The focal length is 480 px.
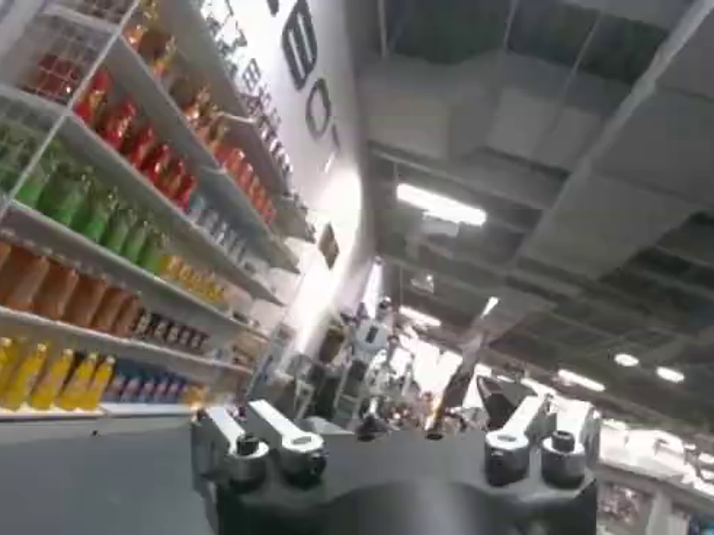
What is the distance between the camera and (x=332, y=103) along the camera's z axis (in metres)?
5.042

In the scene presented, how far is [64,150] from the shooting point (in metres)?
1.696

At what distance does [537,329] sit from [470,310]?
1.375 metres

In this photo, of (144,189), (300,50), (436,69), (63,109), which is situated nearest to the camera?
(63,109)

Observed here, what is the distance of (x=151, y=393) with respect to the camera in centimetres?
310.0

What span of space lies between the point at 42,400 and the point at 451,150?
17.870 ft

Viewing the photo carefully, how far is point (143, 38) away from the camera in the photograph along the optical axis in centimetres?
187.7

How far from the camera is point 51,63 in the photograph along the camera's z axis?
1608 mm

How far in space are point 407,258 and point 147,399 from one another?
22.664 ft

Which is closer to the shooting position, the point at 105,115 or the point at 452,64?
the point at 105,115

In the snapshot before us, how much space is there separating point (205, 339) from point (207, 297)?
24.68 inches

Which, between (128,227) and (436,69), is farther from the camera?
(436,69)

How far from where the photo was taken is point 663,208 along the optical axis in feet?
14.784

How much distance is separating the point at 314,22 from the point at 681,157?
122.88 inches

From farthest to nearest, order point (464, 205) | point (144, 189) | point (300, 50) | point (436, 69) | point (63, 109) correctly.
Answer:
point (464, 205) > point (436, 69) > point (300, 50) > point (144, 189) > point (63, 109)

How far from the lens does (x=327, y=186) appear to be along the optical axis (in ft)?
19.421

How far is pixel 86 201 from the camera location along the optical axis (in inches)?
70.93

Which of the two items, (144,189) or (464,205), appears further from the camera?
(464,205)

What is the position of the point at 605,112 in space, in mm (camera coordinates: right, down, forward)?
(2401, -1491, 4583)

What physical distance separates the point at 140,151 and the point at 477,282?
7.764 metres

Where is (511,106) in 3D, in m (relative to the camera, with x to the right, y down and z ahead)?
(1.653, -1.716, 5.131)

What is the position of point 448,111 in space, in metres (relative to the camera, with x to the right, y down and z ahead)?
(1.055, -1.789, 5.529)

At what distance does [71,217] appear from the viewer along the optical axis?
1.748m
